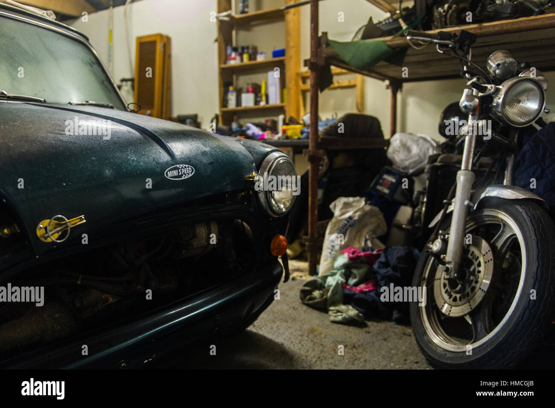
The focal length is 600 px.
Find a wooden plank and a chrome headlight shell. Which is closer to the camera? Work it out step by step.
Wooden plank: at (351, 143), depth: about 329.1 cm
Chrome headlight shell: at (277, 183), depth: about 192.0 cm
Compare the depths: 192.0 < 329.1
Closer to the camera: chrome headlight shell
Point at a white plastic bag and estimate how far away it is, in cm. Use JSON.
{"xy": [351, 230], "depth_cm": 292.2}
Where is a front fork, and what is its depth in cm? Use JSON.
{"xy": [462, 200], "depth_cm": 201.9}
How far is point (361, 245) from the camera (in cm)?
291.1
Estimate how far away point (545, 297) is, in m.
1.74
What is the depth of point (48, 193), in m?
1.44
